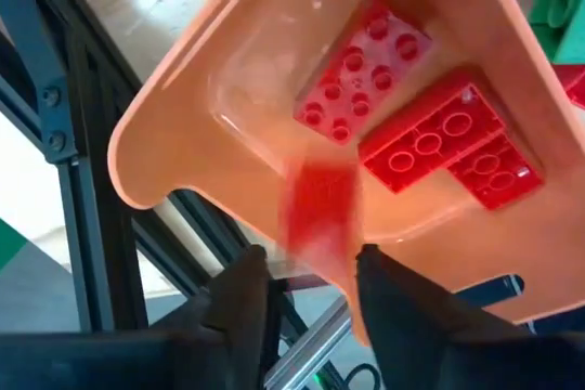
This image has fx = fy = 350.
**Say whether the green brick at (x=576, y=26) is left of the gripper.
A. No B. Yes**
A

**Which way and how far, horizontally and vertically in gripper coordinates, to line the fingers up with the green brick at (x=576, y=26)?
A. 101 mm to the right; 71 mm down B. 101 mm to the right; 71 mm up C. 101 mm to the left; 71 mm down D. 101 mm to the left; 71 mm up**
B

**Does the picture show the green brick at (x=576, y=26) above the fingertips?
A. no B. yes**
B

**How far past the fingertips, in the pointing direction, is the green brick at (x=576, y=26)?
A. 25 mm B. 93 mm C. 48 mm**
C

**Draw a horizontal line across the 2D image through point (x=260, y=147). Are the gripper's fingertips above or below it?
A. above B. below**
B

